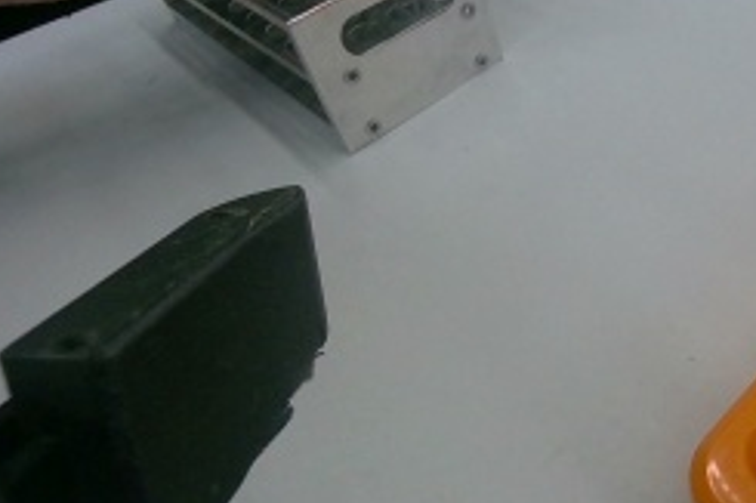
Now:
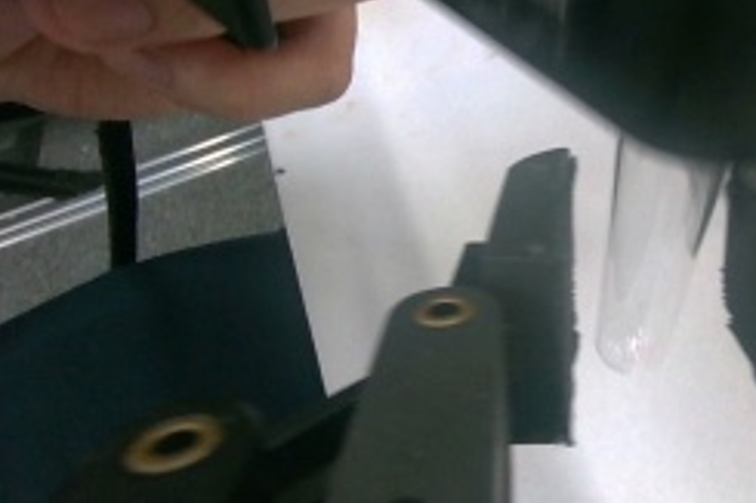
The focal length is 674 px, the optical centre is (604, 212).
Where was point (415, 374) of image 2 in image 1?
on the gripper
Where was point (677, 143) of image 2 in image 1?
moved
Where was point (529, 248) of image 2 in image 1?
moved
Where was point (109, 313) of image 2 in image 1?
out of view
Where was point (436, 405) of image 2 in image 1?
on the gripper
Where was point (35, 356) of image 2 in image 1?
out of view
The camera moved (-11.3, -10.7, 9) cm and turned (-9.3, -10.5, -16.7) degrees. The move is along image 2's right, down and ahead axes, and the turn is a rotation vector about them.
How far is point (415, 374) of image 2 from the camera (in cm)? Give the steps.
Match in image 1: it moves with the camera, so can't triangulate
Depth by eye: about 6.3 cm
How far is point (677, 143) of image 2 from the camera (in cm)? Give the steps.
Match in image 1: it moved, so can't triangulate
Depth by eye: about 6.3 cm
